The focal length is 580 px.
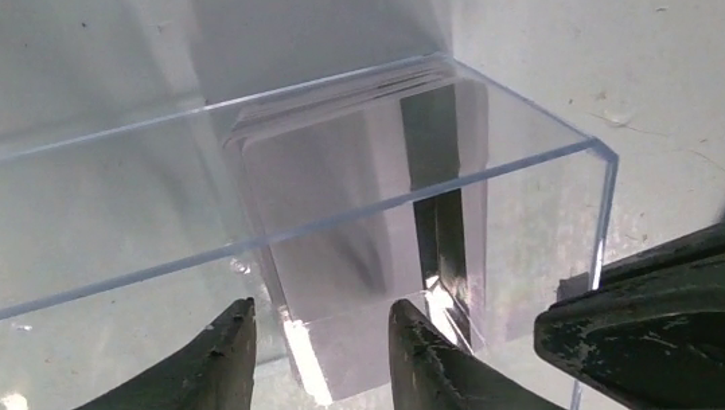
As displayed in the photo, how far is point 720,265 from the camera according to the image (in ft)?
0.311

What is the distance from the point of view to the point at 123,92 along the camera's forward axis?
13.1cm

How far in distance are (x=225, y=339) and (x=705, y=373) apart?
0.085m

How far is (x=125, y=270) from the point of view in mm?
152

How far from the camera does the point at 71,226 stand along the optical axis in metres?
0.142

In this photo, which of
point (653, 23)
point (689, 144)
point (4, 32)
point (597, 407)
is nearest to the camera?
point (4, 32)

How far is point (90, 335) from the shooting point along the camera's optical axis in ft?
0.521

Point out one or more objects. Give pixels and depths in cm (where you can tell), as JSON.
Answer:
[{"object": "credit cards", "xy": [345, 186], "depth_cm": 13.5}, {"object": "clear plastic box", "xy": [22, 226]}]

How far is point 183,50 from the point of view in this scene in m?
0.131

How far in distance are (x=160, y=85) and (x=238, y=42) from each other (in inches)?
0.81

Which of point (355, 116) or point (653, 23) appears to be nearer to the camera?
point (355, 116)

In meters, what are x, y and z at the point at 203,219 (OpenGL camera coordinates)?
(-0.043, -0.004, -0.153)

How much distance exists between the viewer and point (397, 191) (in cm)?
13.8

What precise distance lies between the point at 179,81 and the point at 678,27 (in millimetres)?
138

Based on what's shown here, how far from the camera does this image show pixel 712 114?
0.191 meters

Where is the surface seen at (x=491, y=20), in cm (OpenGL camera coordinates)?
(3.2, 4.6, -15.2)

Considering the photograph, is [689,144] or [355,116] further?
[689,144]

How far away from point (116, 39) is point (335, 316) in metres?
0.084
